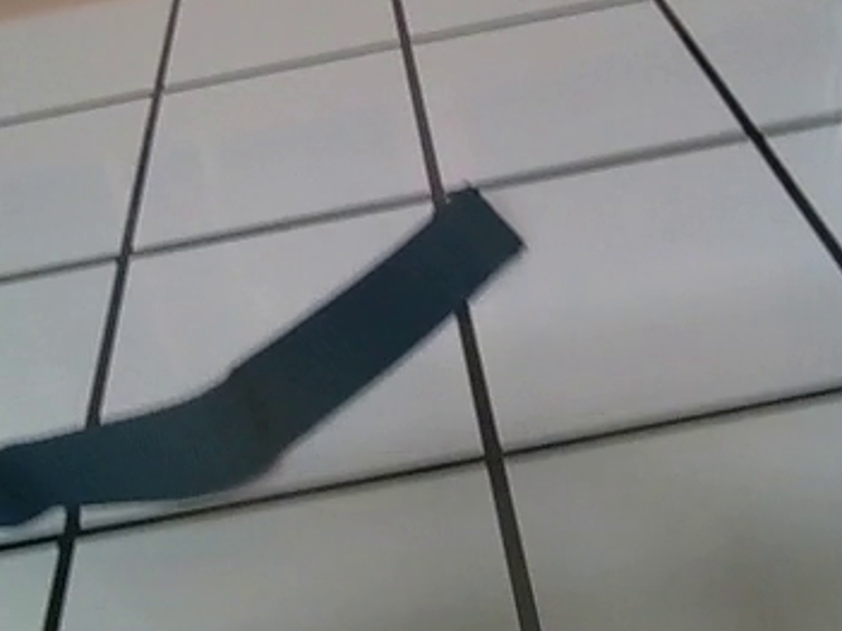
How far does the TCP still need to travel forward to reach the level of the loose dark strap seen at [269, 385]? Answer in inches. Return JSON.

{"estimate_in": 5.0}

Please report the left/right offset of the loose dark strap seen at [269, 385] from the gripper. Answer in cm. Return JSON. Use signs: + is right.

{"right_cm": -3.9}

